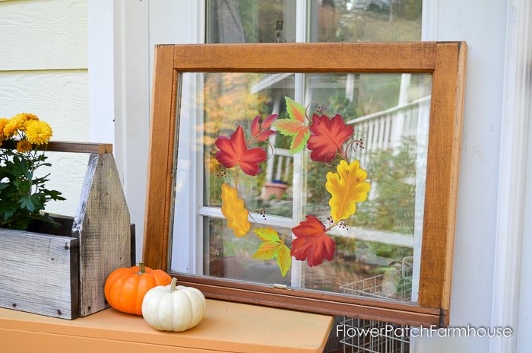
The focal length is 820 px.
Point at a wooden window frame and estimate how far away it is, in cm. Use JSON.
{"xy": [321, 62], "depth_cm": 176.2}
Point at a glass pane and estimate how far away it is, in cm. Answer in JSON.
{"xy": [302, 179], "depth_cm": 184.8}
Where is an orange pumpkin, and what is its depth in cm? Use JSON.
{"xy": [132, 287], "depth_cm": 176.2}
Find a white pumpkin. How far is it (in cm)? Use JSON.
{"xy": [173, 307], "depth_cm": 167.5}
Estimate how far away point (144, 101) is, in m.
2.12
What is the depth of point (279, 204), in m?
1.87
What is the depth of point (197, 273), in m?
1.96
